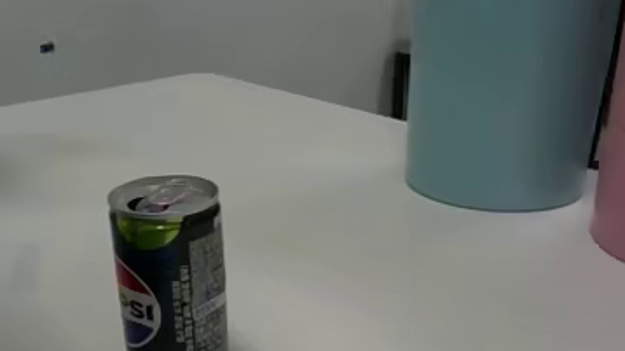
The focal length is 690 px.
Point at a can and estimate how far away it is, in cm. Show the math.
Position in the image: (166, 247)
Edge pixels: (118, 294), (224, 284)
Size in the image = √((224 - 118)² + (294 - 284)²) = 106 px
Actual size ≈ 5.0 cm
Depth = focal length × actual size / size in the image = 690 × 5.0 / 106 = 32.5 cm
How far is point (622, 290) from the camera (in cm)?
42.6
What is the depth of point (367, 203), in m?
0.578
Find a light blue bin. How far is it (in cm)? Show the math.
Position in the image: (510, 56)
Edge pixels: (413, 50), (608, 60)
Size in the image = √((608 - 413)² + (60 - 50)²) = 195 px
Actual size ≈ 14.5 cm
Depth = focal length × actual size / size in the image = 690 × 14.5 / 195 = 51.3 cm
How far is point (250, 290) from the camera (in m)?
0.448
